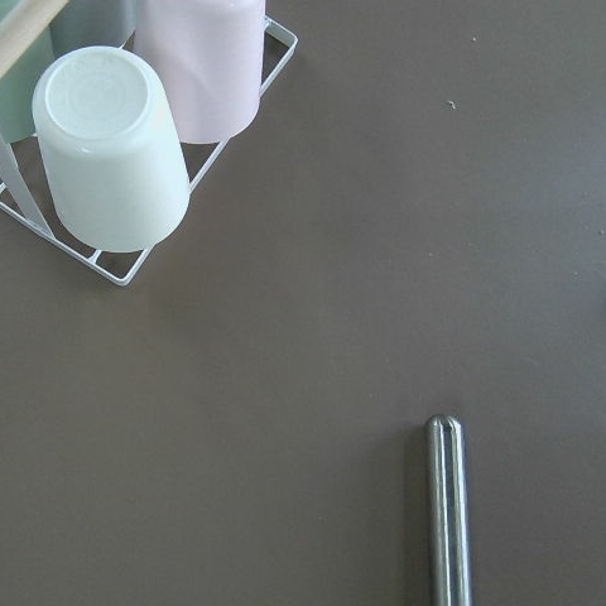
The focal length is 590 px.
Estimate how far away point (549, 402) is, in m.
0.410
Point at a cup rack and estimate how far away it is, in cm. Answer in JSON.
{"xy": [13, 186], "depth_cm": 32.3}
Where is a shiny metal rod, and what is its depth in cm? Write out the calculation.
Pixel: (451, 587)
Edges: (430, 511), (466, 510)
Span in the image = sqrt((466 - 430)**2 + (511 - 510)**2) = 36 px
True span ~ 2.2 cm
Depth = focal length * true span / span in the image = 590 * 2.2 / 36 = 36.1 cm
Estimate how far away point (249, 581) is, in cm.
36.7
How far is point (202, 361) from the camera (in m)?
0.393
